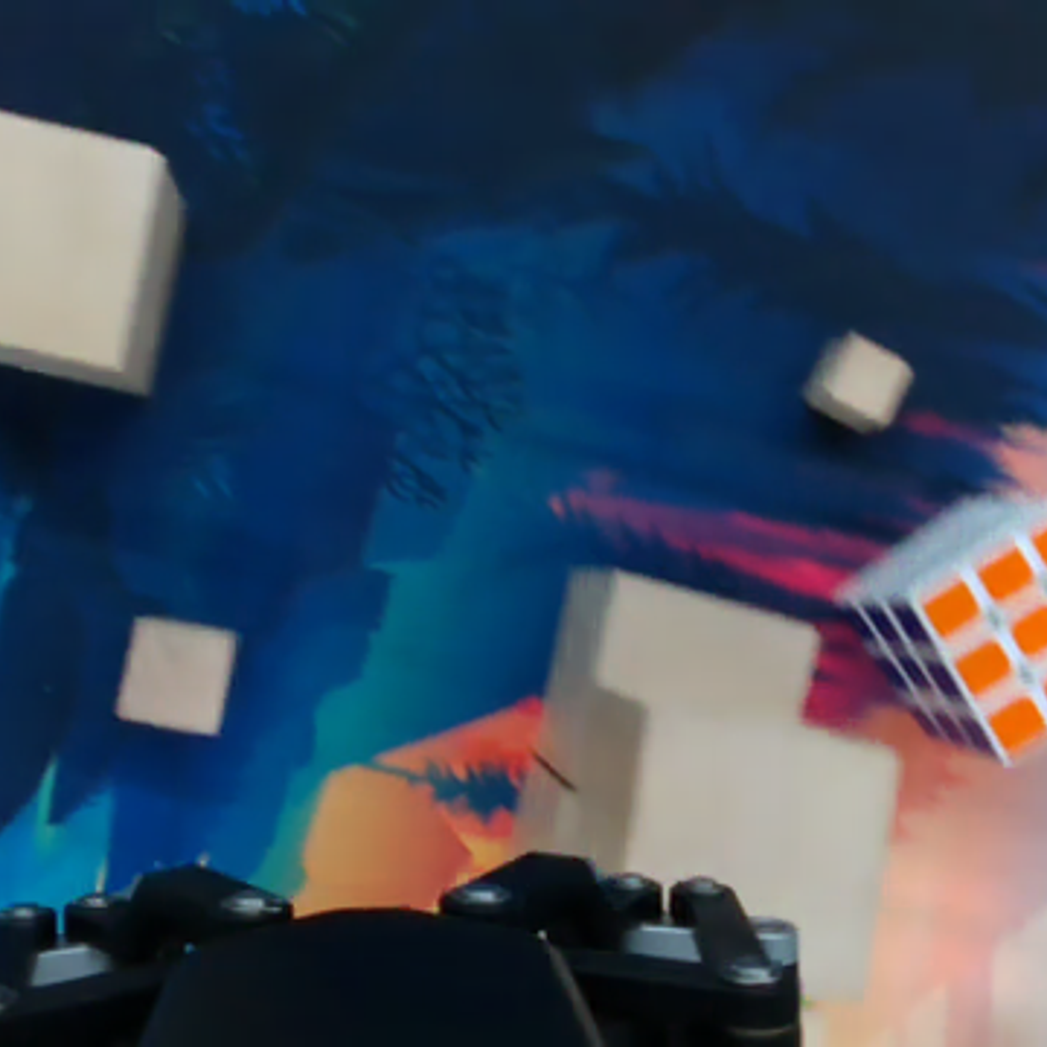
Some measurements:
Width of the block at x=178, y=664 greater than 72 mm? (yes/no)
no
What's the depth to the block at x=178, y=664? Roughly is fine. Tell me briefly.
390 mm, roughly.
